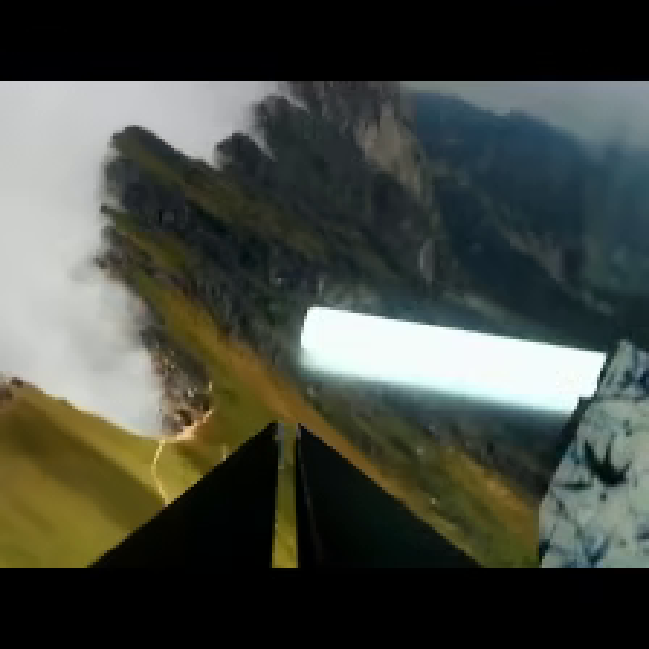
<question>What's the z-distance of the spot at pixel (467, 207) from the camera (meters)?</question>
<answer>0.527 m or so.</answer>
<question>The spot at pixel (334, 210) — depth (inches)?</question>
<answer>The camera is 21.0 in from the spot at pixel (334, 210).</answer>
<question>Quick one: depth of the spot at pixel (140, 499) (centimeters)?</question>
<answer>About 47.2 cm from the camera.</answer>
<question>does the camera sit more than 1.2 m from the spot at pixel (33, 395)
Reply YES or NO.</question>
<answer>NO</answer>
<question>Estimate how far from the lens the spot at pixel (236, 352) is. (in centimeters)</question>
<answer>About 50.3 cm.</answer>
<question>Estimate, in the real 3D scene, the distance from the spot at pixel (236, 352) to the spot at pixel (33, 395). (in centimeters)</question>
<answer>Roughly 15.5 cm.</answer>
